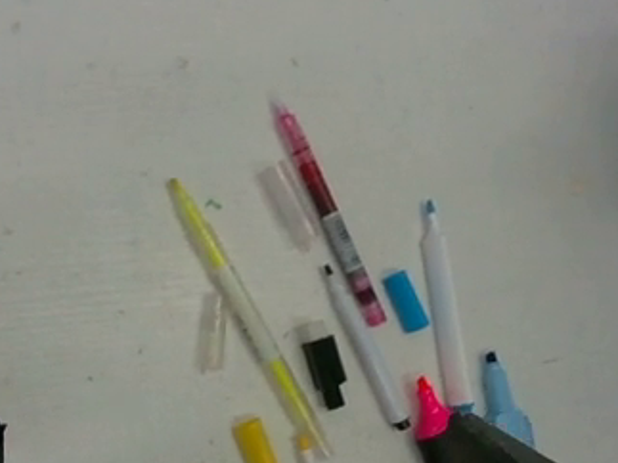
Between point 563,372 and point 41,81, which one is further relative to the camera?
point 563,372

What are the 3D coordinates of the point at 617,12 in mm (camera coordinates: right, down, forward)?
(196, -139, 499)

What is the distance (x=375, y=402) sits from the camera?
35.8cm

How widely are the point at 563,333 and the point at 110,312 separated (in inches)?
9.89

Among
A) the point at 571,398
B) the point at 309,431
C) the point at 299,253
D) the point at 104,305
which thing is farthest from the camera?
the point at 571,398

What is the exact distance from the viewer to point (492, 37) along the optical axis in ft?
1.46

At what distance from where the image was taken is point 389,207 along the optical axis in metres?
0.39

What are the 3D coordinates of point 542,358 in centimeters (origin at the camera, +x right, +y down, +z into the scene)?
(12.7, 7.0, 40.8)

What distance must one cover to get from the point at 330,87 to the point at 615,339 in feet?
0.72

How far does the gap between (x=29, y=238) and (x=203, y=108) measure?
102 mm

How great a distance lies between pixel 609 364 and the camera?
1.407 ft

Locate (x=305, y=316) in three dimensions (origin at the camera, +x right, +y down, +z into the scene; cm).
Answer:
(-0.2, 4.1, 35.2)

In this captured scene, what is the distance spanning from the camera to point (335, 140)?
382 millimetres

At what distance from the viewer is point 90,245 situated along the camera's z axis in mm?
315

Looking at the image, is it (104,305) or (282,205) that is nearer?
(104,305)

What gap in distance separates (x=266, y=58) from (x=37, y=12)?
0.11 m

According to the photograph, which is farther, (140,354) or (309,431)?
(309,431)

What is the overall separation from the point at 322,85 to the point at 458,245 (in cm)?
11.0

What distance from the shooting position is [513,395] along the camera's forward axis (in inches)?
15.51

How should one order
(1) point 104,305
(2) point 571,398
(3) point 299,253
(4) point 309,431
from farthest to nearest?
(2) point 571,398, (3) point 299,253, (4) point 309,431, (1) point 104,305

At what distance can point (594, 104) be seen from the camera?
0.47 m

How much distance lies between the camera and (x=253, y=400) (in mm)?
330

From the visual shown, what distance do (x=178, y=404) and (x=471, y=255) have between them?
17.8cm
